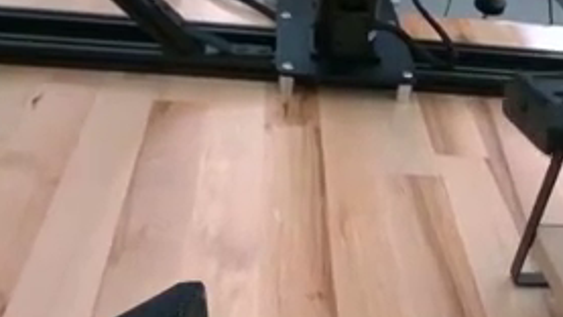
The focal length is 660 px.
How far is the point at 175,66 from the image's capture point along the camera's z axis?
604 millimetres

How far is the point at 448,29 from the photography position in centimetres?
71.6

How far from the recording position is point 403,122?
56.6cm

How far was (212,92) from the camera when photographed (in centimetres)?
58.6

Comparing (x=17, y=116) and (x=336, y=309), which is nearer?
(x=336, y=309)

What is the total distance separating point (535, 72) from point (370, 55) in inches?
6.89

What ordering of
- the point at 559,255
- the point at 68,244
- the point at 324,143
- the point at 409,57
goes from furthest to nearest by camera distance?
the point at 409,57
the point at 324,143
the point at 68,244
the point at 559,255

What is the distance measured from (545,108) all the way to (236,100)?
1.146 ft

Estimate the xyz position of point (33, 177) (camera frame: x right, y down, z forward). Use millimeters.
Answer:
(-167, 14, 477)

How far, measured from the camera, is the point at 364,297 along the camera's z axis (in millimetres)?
399

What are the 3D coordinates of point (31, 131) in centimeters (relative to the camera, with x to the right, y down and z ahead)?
(-18.4, -2.0, 52.2)

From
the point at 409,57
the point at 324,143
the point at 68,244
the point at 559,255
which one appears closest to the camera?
the point at 559,255

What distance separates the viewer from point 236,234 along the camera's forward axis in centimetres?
44.0

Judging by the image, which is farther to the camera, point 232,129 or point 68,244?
point 232,129

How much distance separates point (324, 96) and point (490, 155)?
0.513ft

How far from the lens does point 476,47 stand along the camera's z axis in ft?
2.149

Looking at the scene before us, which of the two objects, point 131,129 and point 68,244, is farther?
point 131,129

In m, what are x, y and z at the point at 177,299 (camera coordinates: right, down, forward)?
(-0.015, 0.021, 0.098)

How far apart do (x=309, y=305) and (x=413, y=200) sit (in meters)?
0.132

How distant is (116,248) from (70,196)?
0.209 ft

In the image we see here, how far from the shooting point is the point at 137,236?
0.434 m

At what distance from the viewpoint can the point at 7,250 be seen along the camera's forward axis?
41.6 cm

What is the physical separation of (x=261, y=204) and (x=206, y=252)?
0.197 ft
